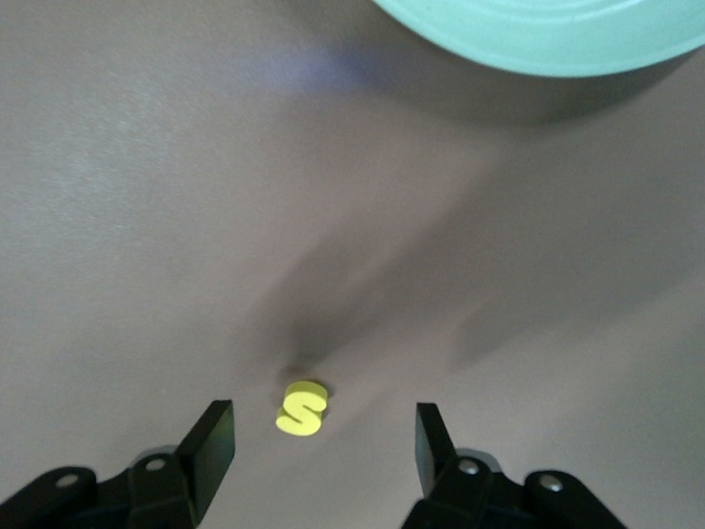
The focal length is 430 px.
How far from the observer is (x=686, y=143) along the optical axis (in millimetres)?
165

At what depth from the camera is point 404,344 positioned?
19.2 centimetres

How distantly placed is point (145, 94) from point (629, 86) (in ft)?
0.578

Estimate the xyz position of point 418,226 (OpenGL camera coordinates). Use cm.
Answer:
(2.5, 1.6, -17.3)

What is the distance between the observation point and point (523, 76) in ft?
0.503

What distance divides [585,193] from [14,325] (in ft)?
0.798

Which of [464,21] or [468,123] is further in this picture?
[468,123]

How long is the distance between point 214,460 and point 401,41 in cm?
15.4

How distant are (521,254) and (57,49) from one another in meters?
0.188

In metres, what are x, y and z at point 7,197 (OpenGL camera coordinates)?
(-0.132, 0.026, -0.161)

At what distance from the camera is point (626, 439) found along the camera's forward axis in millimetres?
219

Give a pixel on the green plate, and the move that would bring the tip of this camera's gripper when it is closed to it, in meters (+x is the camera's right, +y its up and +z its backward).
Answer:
(551, 38), offset (0.075, 0.134, 0.027)

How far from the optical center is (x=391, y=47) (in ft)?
0.485

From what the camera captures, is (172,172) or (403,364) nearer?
(172,172)

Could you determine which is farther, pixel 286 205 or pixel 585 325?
pixel 585 325

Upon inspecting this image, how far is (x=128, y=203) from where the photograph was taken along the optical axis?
164 millimetres

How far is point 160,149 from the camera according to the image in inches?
6.20

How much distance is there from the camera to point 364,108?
15.5cm
